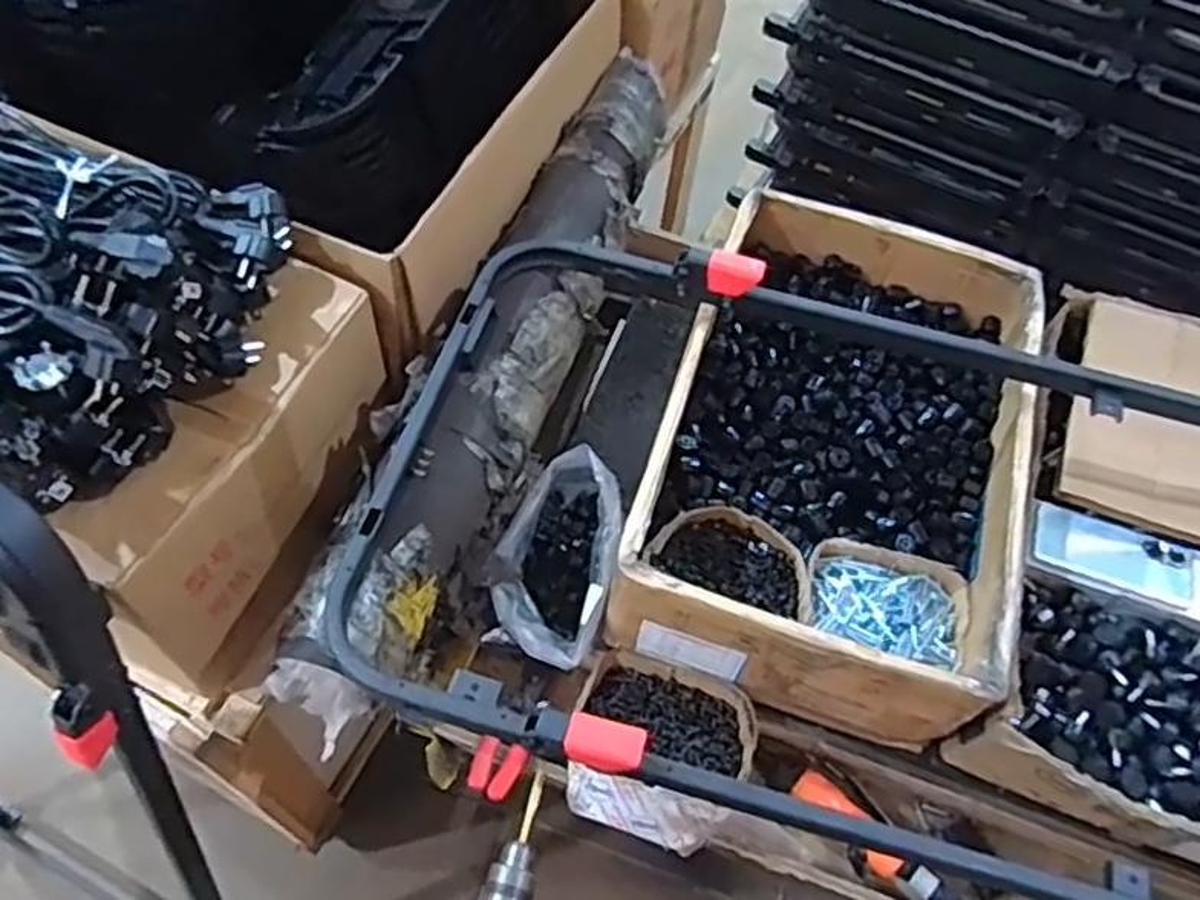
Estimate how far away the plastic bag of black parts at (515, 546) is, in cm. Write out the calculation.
Edges: (593, 449), (524, 654)
Real size ≈ 22.0 cm
Size in the image = √((593 − 524)² + (654 − 449)²) = 216 px
Focal length ≈ 900 px
Distance from the camera = focal length × real size / size in the image = 900 × 22.0 / 216 = 91.7 cm
